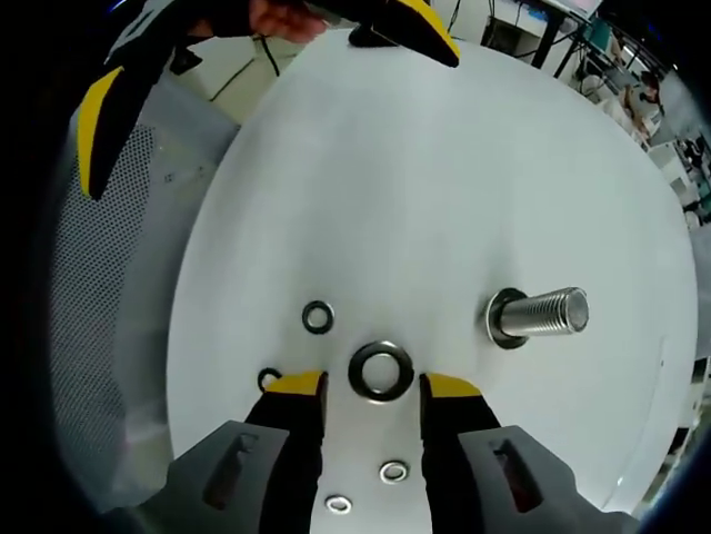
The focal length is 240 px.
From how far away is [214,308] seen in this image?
0.446 feet

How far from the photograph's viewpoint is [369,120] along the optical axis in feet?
0.55

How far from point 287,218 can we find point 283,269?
3.5cm

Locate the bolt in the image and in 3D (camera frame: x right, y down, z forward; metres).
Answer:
(539, 315), at (0.074, 0.018, 0.079)

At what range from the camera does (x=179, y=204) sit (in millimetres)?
149

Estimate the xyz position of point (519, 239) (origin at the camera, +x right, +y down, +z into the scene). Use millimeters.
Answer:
(108, -23, 138)

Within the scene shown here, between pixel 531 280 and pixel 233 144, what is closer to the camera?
pixel 531 280

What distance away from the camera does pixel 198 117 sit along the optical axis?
0.14m

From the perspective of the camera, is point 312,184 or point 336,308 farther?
point 312,184

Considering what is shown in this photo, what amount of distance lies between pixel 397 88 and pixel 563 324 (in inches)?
9.20

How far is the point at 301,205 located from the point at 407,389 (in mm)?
132

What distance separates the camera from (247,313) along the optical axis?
134mm

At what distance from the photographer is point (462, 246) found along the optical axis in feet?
0.45

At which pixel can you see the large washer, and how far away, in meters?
[380, 371], 0.124 meters

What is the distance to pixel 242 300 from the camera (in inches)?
5.36

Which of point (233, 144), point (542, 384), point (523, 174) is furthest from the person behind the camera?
point (233, 144)

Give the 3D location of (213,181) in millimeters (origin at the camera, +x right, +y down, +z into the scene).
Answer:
(-129, -78, 162)

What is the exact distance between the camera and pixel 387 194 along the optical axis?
14.9 cm

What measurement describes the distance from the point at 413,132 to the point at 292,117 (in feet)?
0.36
